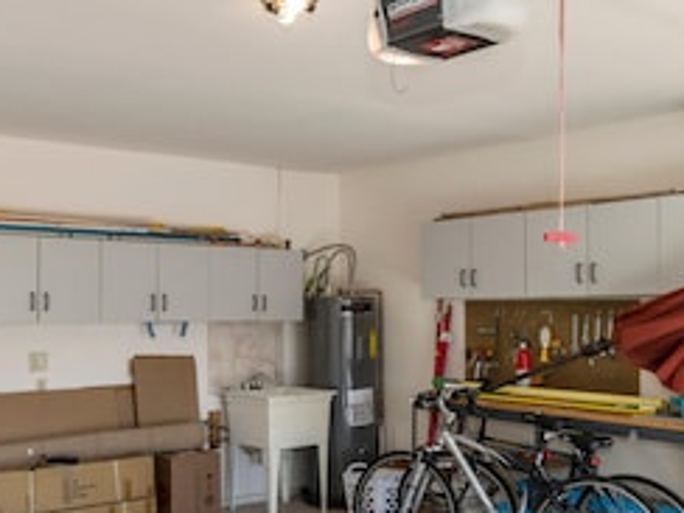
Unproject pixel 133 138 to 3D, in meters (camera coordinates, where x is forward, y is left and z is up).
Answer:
(5.58, 1.36, 0.75)

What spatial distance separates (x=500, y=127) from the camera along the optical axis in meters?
5.53

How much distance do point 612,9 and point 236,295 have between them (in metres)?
3.37

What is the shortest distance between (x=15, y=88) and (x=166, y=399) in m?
2.55

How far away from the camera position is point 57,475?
503 cm

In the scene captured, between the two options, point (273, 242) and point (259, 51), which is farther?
point (273, 242)

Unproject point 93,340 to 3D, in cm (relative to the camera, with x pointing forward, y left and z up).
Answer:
(575, 170, -57)

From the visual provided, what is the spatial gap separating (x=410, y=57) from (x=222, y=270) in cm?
372

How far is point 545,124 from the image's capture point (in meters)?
5.48

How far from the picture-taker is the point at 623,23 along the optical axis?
365 centimetres

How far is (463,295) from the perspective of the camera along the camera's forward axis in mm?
5912

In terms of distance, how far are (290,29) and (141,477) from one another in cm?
318

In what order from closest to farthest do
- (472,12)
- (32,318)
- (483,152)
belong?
1. (472,12)
2. (32,318)
3. (483,152)

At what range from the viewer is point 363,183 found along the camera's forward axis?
23.2 feet

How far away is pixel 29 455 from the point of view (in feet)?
16.8

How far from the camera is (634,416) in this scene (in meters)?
4.79

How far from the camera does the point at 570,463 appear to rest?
498 cm

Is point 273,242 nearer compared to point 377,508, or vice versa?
point 377,508

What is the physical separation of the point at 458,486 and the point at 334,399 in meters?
1.46

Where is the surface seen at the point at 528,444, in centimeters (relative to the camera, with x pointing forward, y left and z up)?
(552, -113, -118)

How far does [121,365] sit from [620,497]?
3.24 meters

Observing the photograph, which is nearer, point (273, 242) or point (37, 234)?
point (37, 234)

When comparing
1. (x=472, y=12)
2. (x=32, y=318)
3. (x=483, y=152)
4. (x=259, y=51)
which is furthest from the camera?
(x=483, y=152)
